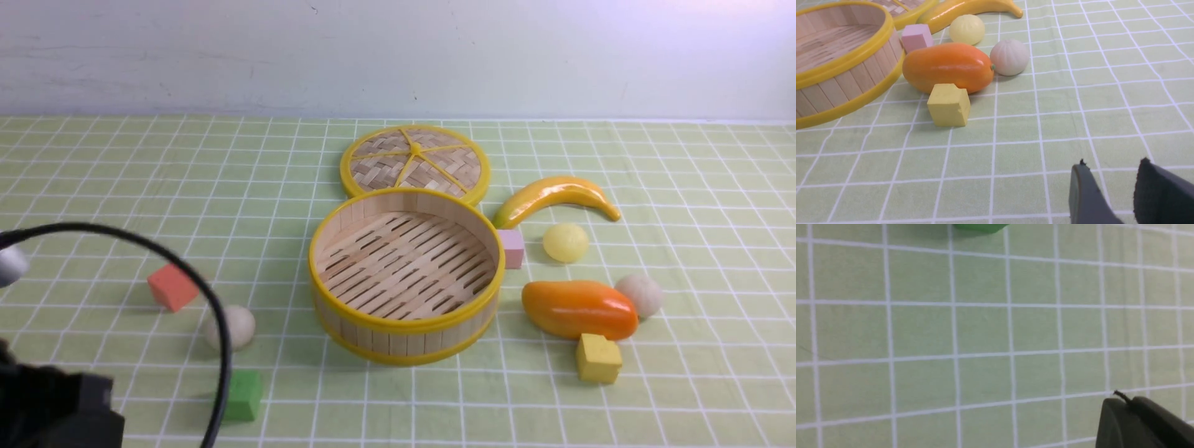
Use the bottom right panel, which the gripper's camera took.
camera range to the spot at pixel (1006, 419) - 0.303 m
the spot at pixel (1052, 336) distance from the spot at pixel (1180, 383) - 0.166 m
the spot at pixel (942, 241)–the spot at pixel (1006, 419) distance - 0.153 m
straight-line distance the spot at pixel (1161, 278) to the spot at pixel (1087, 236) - 0.107 m
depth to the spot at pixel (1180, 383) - 0.394 m
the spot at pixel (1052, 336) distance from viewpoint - 0.328 m
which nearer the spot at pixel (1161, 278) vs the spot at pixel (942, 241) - The spot at pixel (942, 241)
